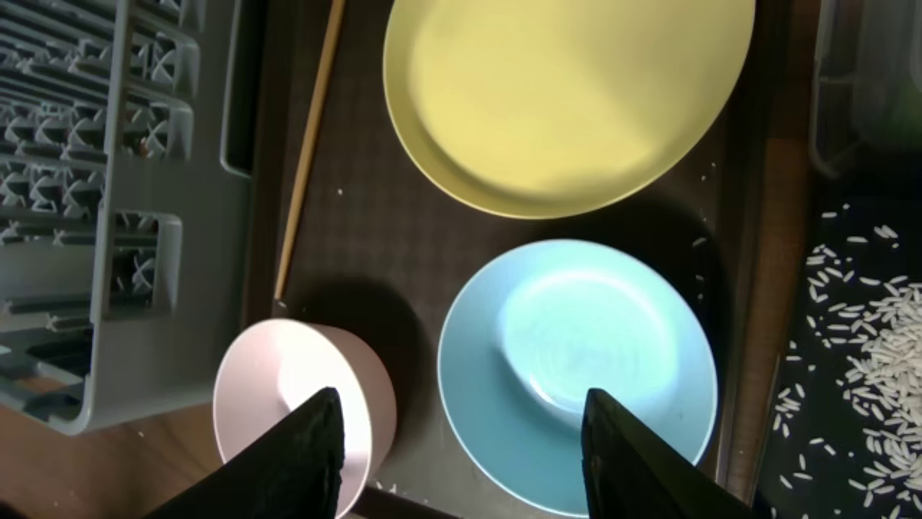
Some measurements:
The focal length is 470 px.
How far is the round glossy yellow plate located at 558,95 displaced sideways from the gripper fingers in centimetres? Right by 5 centimeters.
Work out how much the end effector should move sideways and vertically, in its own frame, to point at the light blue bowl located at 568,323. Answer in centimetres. Right by 6 centimeters; down by 6 centimeters.
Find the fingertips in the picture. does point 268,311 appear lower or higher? Higher.
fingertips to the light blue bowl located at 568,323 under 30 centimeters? Yes.
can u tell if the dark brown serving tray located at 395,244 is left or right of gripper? Left.
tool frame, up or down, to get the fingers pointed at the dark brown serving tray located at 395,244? Down.
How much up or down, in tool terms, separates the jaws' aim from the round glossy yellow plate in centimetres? Up by 5 centimeters.
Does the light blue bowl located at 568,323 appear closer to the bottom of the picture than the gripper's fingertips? No.
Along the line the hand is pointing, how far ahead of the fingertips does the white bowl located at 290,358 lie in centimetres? Approx. 18 centimeters.
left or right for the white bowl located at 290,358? Left.
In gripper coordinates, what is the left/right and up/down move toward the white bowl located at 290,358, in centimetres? Left by 11 centimeters; down by 12 centimeters.
